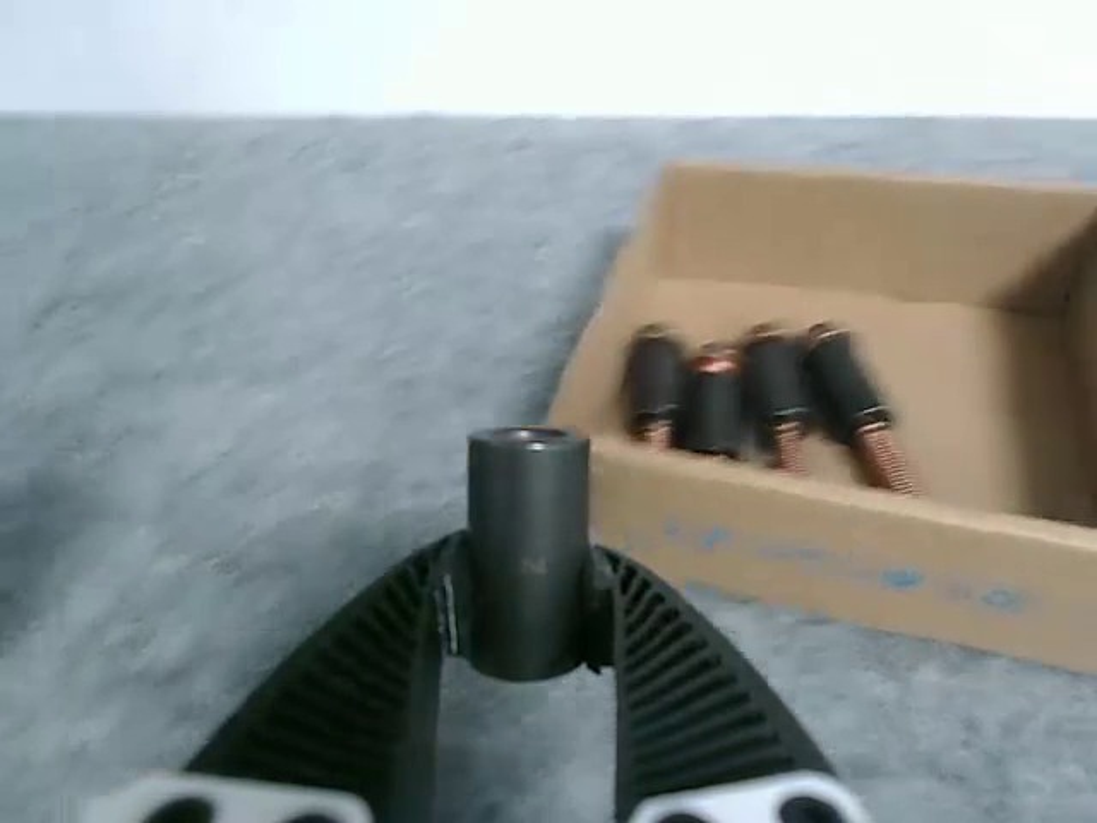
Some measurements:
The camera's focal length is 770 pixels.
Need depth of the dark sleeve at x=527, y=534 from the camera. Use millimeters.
118 millimeters
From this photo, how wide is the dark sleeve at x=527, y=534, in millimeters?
19 millimeters
